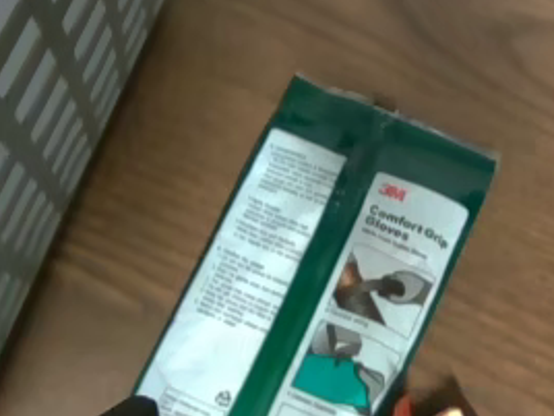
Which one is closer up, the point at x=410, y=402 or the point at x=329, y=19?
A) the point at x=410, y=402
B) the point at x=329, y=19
A)
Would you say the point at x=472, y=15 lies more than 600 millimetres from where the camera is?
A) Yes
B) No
B)
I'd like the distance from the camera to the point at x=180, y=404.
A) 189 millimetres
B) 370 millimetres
B)
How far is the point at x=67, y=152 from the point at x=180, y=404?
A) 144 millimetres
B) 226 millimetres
A)
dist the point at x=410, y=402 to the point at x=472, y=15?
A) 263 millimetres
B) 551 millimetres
A)
